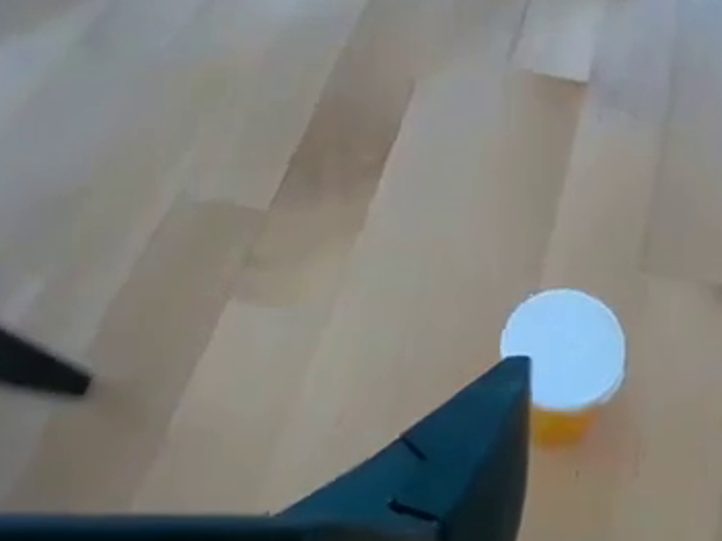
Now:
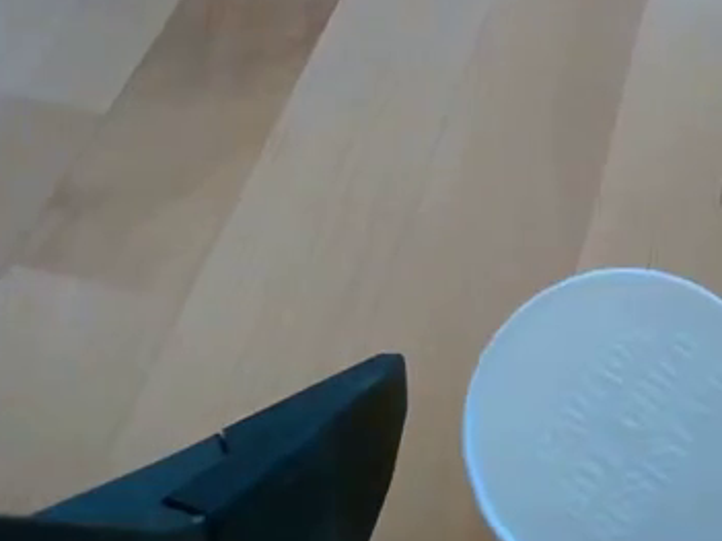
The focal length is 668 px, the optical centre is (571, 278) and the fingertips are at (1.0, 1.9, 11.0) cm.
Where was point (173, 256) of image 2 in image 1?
[318, 292]
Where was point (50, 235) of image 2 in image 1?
[247, 282]
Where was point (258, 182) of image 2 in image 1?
[360, 250]
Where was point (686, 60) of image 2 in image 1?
[596, 174]
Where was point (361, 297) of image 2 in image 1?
[422, 315]
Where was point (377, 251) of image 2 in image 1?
[429, 290]
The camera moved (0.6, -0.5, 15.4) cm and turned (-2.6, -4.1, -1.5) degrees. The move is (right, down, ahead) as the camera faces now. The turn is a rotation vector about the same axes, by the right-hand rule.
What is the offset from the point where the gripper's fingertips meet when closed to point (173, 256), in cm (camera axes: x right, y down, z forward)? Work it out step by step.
Same point in image 1: (318, 292)
Lens distortion: small
With the camera's turn undone = (318, 292) rotated by (2.6, 4.1, 1.5) degrees = (371, 256)
Disparity in x = 371 - 173 = 198 px
Pixels from centre = 371 - 571 = -200 px
Depth = (focal length * move right - pixels from centre * move ahead) / disparity = (668 * 0.6 - (-200) * 15.4) / 198 = (400.8 - (-3080)) / 198 = 3480.8 / 198 = 17.6 cm
Right of the camera = (x - centre x) * depth / focal length = (173 - 571) * 17.6 / 668 = -10.5 cm
Down from the camera = (y - centre y) * depth / focal length = (256 - 278) * 17.6 / 668 = -0.6 cm
From the fingertips = (right, down, depth) - fingertips = (-10.5, -0.6, 17.6) - (1.0, 1.9, 11.0) = (-11.5, -2.5, 6.6) cm
Would the fingertips close on that exact spot? no
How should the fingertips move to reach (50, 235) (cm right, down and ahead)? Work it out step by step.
Same point in image 1: (247, 282)
Lens distortion: small
With the camera's turn undone = (247, 282) rotated by (2.6, 4.1, 1.5) degrees = (304, 244)
Disparity in x = 304 - 50 = 254 px
Pixels from centre = 304 - 571 = -267 px
Depth = (focal length * move right - pixels from centre * move ahead) / disparity = (668 * 0.6 - (-267) * 15.4) / 254 = (400.8 - (-4111.8)) / 254 = 4512.6 / 254 = 17.8 cm
Right of the camera ≈ -14.1 cm
Down from the camera ≈ -1.2 cm
From the fingertips = (right, down, depth) - fingertips = (-14.1, -1.2, 17.8) - (1.0, 1.9, 11.0) = (-15.1, -3.1, 6.8) cm
Would the fingertips close on that exact spot? no
